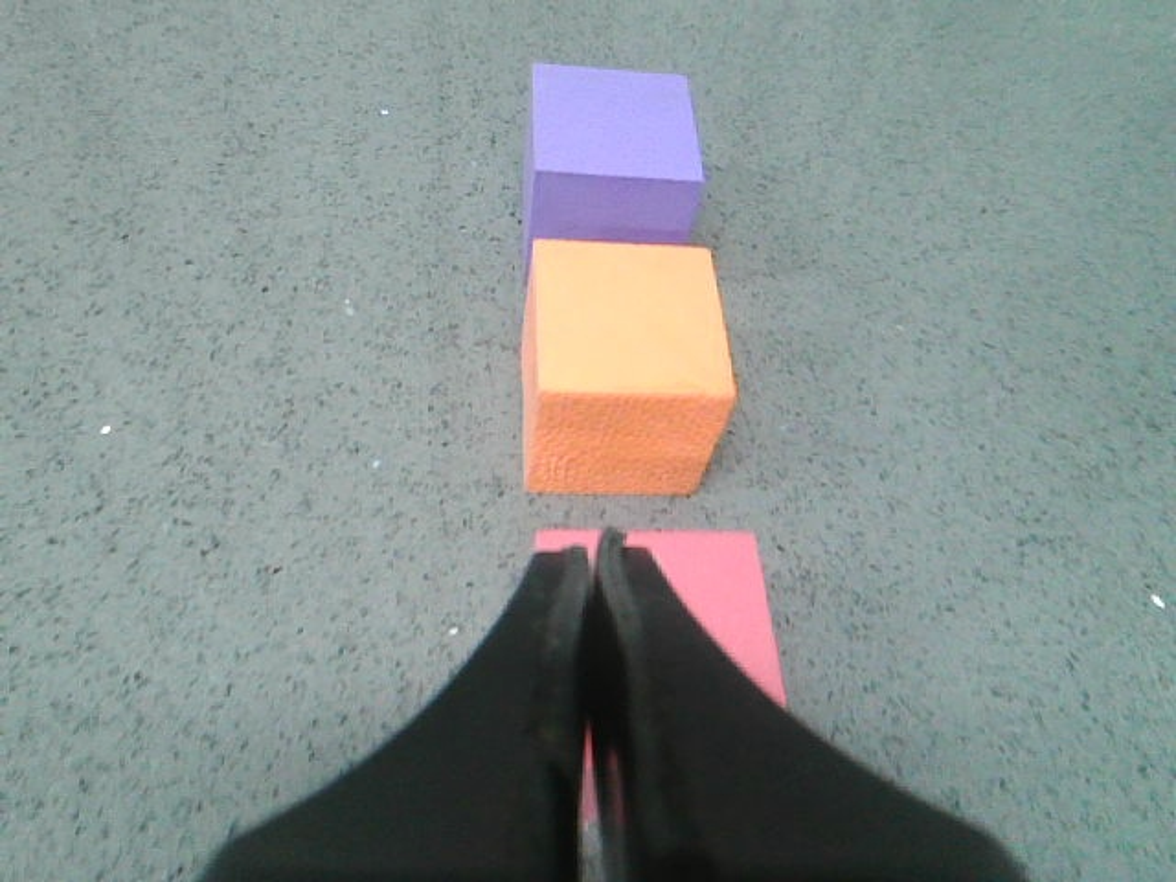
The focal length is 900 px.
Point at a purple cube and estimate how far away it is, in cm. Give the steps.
Position in the image: (614, 157)
Edges: (526, 165), (701, 165)
Size in the image = 701 - 526 = 175 px
True size ≈ 6.3 cm
Distance = focal length × true size / size in the image = 900 × 6.3 / 175 = 32.4 cm
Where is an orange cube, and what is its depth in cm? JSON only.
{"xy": [627, 353], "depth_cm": 27.3}
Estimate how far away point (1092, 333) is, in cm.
38.6
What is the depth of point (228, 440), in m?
0.307
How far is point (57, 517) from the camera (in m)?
0.284
